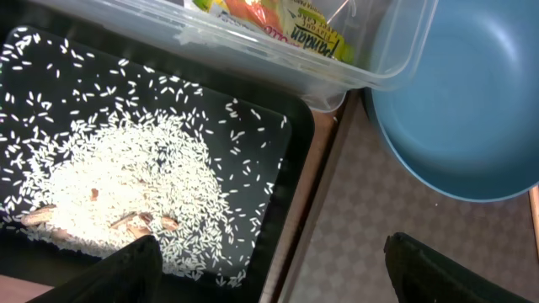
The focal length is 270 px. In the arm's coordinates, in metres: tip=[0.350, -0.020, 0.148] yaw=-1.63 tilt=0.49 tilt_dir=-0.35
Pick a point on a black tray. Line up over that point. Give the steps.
Black tray: pixel (32, 261)
Going straight down, the gripper lands at: (244, 191)
Gap right in the image ≈ -0.170 m
Gap up in the image ≈ -0.053 m
Image right, in the arm's axes = (cos(yaw), sin(yaw)) = (cos(-1.63), sin(-1.63)) = (-0.059, -0.998)
Image up, in the arm's axes = (-sin(yaw), cos(yaw)) = (0.998, -0.059)
Move = gap right × image right + gap up × image up = -0.170 × (-0.059, -0.998) + (-0.053) × (0.998, -0.059) = (-0.043, 0.173) m
Goal = tip + move = (0.350, -0.020) + (-0.043, 0.173) = (0.307, 0.153) m
Distance to move = √((-0.043)² + 0.173²) = 0.178 m
Lined up already (within 0.02 m)? 0.178 ≥ 0.02, so no
